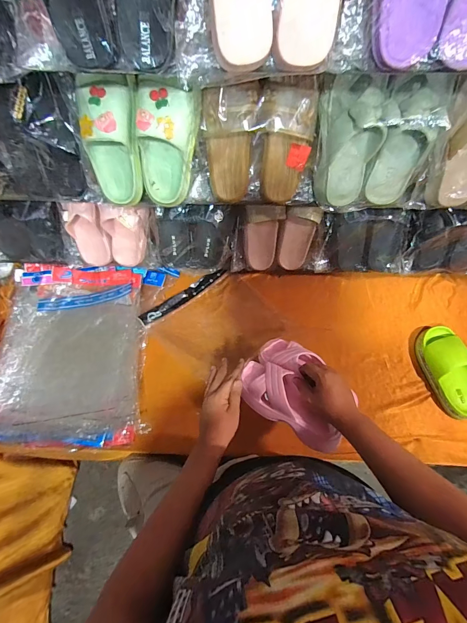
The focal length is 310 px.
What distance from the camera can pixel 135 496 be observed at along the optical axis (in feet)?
2.186

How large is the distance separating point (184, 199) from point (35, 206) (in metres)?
0.398

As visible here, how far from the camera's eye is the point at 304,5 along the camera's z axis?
365 millimetres

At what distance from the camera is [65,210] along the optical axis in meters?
0.733

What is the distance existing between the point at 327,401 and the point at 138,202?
1.754 feet

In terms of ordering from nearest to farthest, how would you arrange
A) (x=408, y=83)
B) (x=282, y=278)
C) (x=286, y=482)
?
1. (x=286, y=482)
2. (x=408, y=83)
3. (x=282, y=278)

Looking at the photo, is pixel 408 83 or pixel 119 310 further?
pixel 119 310

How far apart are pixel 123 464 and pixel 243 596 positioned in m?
0.687

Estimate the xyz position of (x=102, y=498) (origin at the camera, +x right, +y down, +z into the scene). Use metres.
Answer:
(-0.575, 0.817, 1.362)

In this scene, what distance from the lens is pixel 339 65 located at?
422 millimetres

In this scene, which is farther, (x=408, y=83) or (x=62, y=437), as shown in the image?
(x=62, y=437)

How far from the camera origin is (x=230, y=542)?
0.280 meters

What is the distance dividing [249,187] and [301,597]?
62.6cm

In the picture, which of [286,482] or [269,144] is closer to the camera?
[286,482]

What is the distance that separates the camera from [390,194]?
1.939 feet

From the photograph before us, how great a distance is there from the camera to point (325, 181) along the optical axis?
0.573 meters

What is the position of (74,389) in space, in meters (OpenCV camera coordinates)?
(-0.404, 0.198, 0.790)

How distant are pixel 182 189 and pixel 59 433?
63.5 centimetres

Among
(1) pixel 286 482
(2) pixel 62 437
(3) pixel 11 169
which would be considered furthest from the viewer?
(2) pixel 62 437

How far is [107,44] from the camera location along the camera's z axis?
1.298ft

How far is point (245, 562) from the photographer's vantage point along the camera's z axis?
0.828ft

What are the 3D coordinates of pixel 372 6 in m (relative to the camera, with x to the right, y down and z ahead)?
(0.165, -0.364, 0.371)
